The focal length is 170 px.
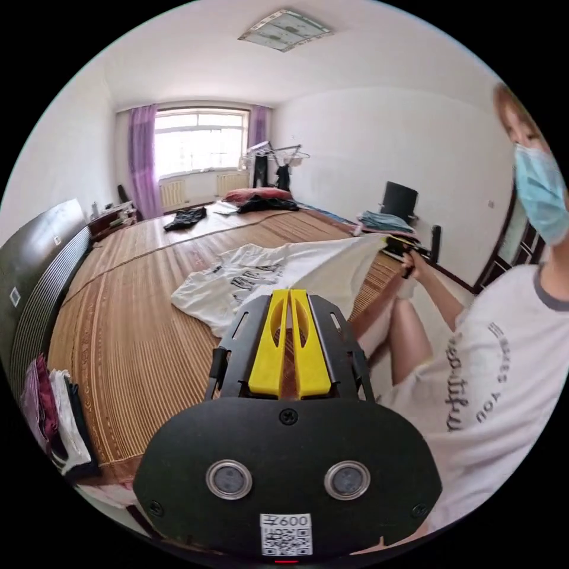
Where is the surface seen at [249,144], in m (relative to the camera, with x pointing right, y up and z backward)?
(-1.641, 6.197, -5.445)

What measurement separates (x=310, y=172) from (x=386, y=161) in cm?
296.0

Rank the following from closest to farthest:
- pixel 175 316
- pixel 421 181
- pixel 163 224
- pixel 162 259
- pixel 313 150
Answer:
pixel 175 316 → pixel 162 259 → pixel 163 224 → pixel 421 181 → pixel 313 150

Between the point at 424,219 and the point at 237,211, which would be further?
the point at 424,219

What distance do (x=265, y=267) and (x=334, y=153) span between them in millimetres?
5439

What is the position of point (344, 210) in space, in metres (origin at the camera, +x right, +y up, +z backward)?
(1.863, 2.597, -4.988)

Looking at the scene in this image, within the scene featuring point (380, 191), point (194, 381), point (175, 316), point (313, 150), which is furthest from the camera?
point (313, 150)

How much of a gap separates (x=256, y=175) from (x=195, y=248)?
4.82 metres

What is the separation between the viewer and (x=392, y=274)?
3.993 feet

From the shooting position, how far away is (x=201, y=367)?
2.020 feet

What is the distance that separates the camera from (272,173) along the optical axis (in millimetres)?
4810

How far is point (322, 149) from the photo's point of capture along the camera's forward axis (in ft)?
14.65

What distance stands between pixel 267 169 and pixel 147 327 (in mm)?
5576

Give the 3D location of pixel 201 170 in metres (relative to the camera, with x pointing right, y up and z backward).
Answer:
(-3.478, 4.762, -5.202)

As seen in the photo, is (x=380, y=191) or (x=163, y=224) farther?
(x=380, y=191)

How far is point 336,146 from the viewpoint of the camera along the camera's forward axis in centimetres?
402.6

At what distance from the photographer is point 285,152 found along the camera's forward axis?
4.79 m

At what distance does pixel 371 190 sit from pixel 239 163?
18.097 feet

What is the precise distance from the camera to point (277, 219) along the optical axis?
1.96m

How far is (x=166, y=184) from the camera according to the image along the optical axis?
15.232ft

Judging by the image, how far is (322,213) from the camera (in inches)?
91.66

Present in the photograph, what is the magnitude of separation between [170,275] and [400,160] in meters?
5.13

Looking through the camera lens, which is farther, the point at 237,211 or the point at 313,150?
the point at 313,150
